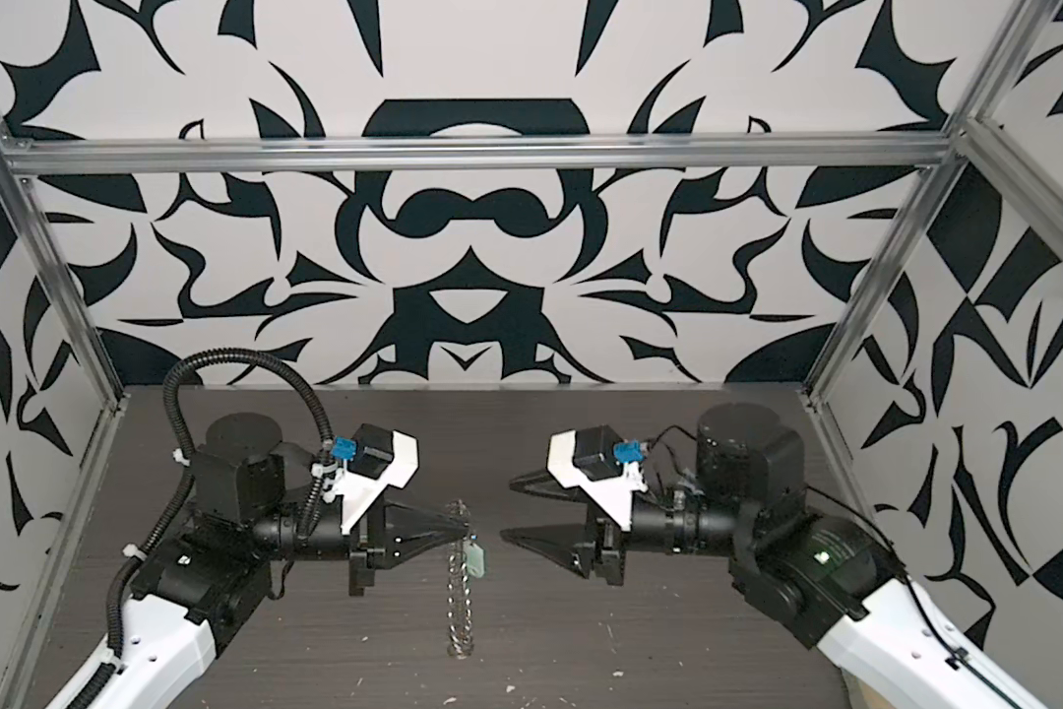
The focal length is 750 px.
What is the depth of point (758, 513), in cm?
51.5
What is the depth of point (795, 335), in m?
1.193
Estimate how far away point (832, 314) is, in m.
1.166
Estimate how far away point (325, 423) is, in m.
0.559
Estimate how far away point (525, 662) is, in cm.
93.7
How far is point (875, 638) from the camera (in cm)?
47.2
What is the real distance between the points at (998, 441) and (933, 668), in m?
0.565
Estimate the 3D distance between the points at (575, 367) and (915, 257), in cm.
50.0
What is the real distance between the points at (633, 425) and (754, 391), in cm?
21.6
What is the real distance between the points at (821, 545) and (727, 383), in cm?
81.8
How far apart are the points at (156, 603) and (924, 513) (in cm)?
99.3
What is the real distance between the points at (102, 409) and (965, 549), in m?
1.289
